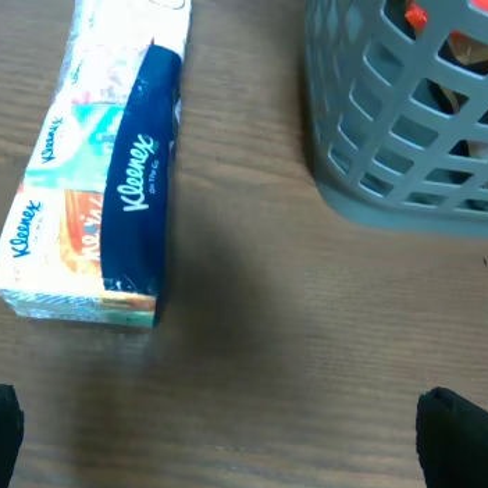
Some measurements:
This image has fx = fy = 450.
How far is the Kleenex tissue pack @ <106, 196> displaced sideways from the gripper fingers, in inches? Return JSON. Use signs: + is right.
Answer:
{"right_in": -2.1}
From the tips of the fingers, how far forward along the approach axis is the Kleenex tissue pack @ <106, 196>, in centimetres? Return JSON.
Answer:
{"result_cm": 13.4}
